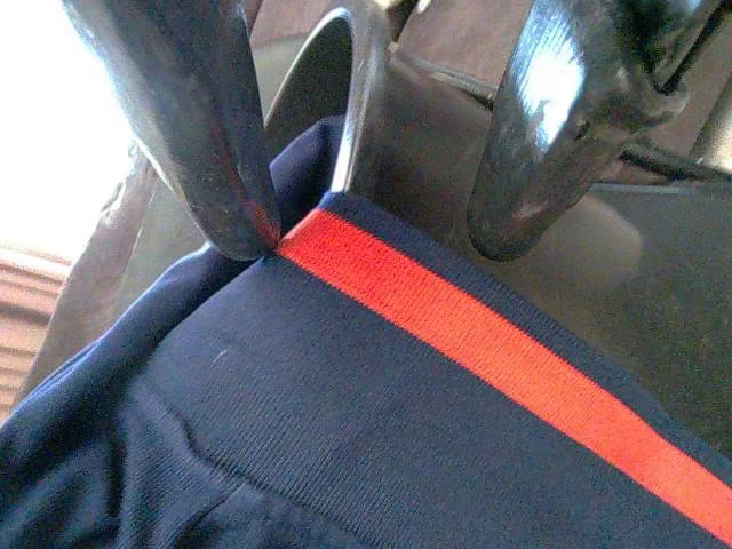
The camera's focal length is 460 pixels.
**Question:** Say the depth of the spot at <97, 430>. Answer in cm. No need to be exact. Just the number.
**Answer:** 9

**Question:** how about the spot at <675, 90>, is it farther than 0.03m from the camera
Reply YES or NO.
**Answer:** YES.

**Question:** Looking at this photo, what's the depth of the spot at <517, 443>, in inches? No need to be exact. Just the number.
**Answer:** 4

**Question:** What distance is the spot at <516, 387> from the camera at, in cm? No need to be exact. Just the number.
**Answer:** 10

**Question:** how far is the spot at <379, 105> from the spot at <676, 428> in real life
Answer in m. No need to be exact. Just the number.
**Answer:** 0.11

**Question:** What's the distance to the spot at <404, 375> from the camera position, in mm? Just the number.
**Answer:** 91

